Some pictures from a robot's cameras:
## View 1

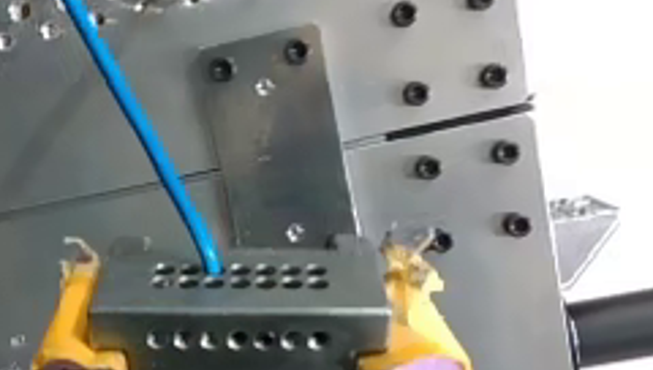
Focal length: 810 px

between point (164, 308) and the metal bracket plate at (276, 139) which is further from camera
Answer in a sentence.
It's the metal bracket plate at (276, 139).
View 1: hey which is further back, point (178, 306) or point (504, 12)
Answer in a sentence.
Point (504, 12) is the more distant one.
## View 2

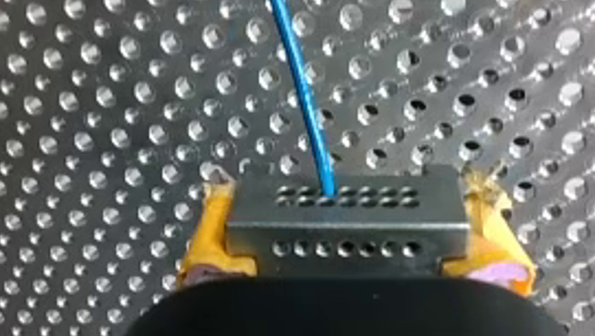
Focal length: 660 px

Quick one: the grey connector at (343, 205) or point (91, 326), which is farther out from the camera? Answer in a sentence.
Point (91, 326) is further.
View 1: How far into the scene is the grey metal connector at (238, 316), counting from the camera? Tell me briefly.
4.5 inches or so.
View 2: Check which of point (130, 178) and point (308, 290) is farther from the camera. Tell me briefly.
Farther: point (130, 178)
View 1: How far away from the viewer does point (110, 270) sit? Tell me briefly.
Somewhere near 4.8 inches.
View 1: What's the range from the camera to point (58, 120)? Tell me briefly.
Around 13.2 inches.
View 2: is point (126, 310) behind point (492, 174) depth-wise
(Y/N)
Y
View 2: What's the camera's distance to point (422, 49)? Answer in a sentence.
It's roughly 10.1 inches from the lens.
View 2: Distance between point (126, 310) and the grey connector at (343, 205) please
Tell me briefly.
About 10.8 inches apart.
